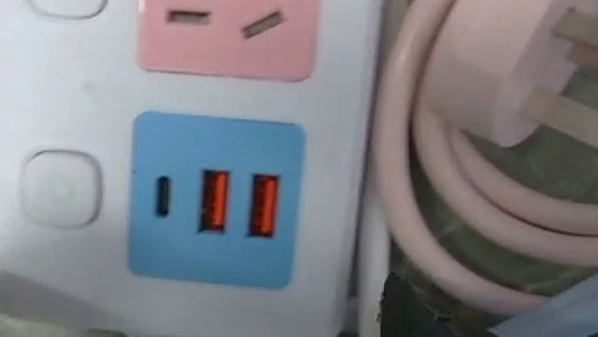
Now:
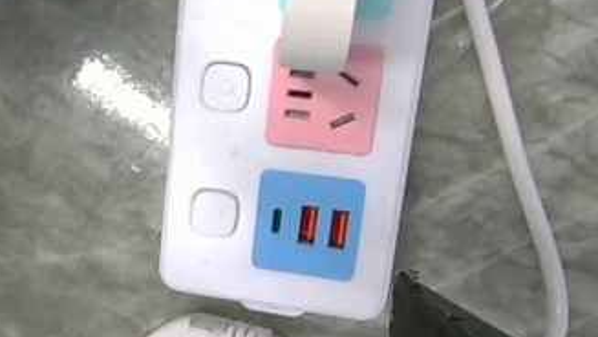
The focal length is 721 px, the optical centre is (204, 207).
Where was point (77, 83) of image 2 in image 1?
out of view
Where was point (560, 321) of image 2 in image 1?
out of view
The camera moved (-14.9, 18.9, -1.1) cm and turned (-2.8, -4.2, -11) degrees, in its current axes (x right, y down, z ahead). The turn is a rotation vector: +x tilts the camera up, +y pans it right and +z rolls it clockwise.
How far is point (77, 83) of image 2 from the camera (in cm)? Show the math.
Match in image 1: out of view, so can't triangulate
Estimated depth: about 27.6 cm
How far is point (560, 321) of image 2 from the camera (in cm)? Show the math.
Match in image 1: out of view, so can't triangulate
Estimated depth: about 25.2 cm
